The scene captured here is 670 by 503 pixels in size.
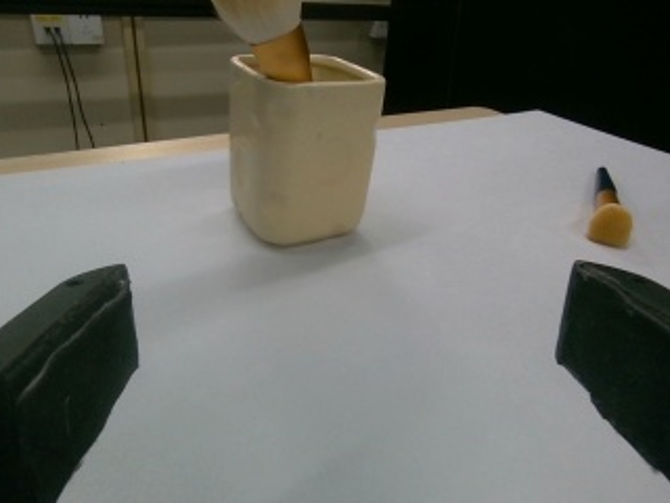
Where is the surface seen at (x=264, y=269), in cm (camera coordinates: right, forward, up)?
(-4.5, 28.6, -1.1)

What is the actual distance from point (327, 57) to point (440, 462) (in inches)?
10.39

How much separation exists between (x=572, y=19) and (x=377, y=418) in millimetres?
1294

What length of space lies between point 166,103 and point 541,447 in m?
1.508

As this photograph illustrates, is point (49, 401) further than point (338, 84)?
No

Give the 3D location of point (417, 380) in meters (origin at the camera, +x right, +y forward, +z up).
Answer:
(0.040, 0.224, -0.063)

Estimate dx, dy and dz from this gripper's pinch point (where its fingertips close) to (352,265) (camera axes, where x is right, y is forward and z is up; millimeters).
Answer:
(10, 188, -2)

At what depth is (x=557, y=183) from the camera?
1.516 feet

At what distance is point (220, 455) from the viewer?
17.7 cm

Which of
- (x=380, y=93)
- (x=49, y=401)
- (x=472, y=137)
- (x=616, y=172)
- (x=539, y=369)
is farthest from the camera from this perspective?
(x=472, y=137)

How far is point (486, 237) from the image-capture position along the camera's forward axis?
35.4 centimetres

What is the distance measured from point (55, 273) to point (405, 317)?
208mm

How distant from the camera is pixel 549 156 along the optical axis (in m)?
0.533

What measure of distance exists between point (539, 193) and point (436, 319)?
236 millimetres

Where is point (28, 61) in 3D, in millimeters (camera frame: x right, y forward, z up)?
(-813, 1138, 503)

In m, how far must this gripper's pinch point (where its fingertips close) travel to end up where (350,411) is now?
0.111

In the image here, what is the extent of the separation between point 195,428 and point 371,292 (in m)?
0.133

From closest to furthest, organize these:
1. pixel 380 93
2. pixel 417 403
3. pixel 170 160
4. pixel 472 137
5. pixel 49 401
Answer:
1. pixel 49 401
2. pixel 417 403
3. pixel 380 93
4. pixel 170 160
5. pixel 472 137

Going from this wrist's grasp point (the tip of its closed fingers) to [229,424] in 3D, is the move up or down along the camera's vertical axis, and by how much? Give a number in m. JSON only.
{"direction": "down", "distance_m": 0.066}

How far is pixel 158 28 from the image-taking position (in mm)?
1320

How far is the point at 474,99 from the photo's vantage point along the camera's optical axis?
1474 millimetres

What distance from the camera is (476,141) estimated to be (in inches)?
21.72

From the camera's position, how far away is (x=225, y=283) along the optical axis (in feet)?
0.882

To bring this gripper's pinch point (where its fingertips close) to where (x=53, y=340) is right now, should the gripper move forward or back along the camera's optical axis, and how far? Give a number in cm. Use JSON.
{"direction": "back", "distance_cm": 5.3}

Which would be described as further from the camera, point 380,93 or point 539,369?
point 380,93

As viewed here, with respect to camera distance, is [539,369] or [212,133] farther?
[212,133]

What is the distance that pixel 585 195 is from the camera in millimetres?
445
